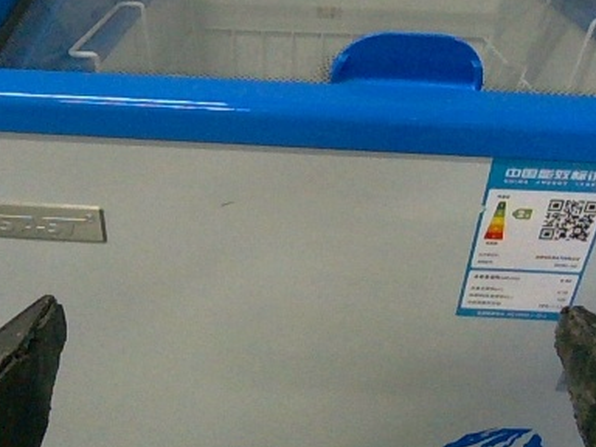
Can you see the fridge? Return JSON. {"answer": true}
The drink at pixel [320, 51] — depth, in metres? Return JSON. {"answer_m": null}
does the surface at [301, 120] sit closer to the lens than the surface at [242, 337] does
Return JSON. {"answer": true}
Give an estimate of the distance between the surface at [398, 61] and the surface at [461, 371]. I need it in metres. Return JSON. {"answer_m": 0.198}
